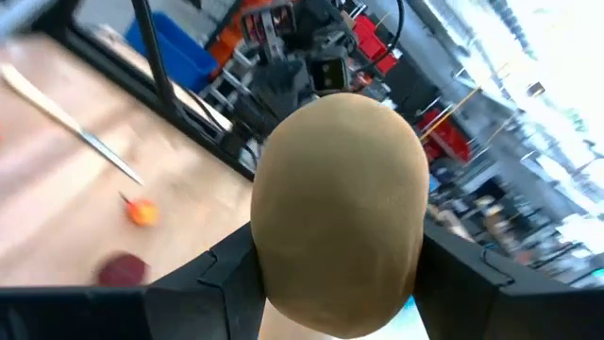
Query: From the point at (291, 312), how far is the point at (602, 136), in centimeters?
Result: 580.2 centimeters
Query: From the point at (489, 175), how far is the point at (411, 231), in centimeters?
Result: 565.2 centimeters
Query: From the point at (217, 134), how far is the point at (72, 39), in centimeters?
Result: 29.9 centimeters
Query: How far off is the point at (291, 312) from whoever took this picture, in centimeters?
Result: 7.8 centimeters
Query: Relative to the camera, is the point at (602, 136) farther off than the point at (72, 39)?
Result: yes
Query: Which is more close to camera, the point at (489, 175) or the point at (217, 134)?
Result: the point at (217, 134)
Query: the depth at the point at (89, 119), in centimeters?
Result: 45.4 centimeters
